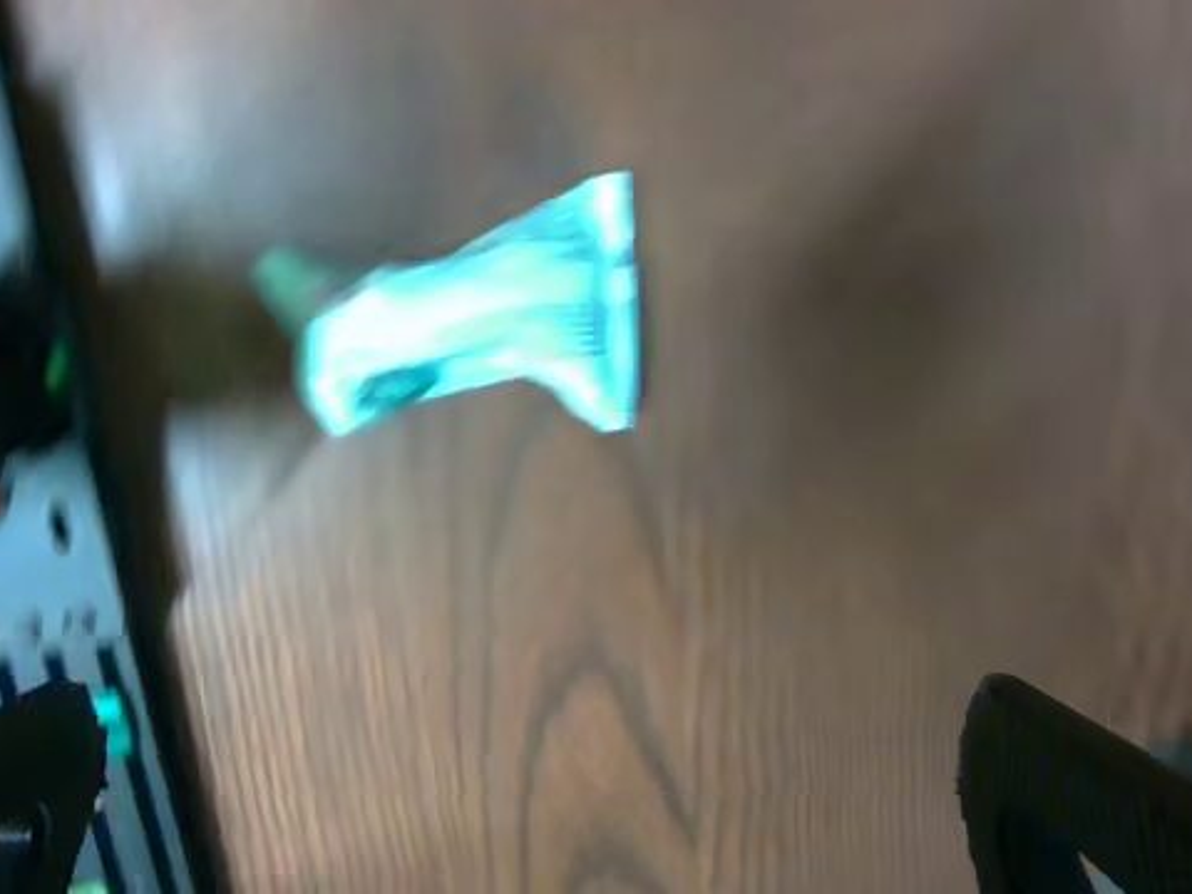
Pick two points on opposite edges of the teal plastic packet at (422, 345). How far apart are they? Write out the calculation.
Actual span ~ 11.7 cm
Edge pixels: (299, 374), (636, 296)
Apparent span = sqrt((636 - 299)**2 + (374 - 296)**2) = 346 px
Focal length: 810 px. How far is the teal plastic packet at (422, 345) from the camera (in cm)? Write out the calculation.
Depth = focal length * actual span / apparent span = 810 * 11.7 / 346 = 27.4 cm
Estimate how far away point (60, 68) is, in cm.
27.4
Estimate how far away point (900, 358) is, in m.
0.30
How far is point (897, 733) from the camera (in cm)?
33.9
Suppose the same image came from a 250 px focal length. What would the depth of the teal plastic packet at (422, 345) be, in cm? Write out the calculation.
Depth = focal length * actual span / apparent span = 250 * 11.7 / 346 = 8.5 cm
